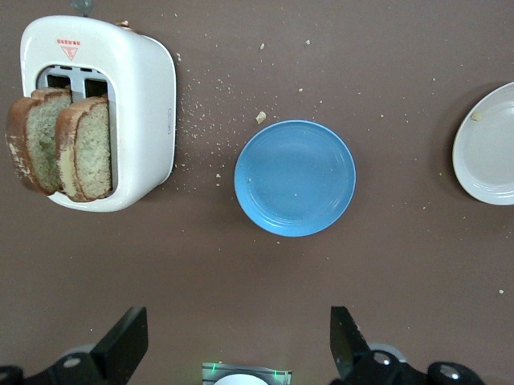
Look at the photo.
[request] If this photo were printed across a two-page spread, which page would the toaster at [97, 58] be on, right or left?
[reply] left
[request] Is the strip of image to the left of the toaster at [97, 58] wider than the strip to its right?
[reply] no
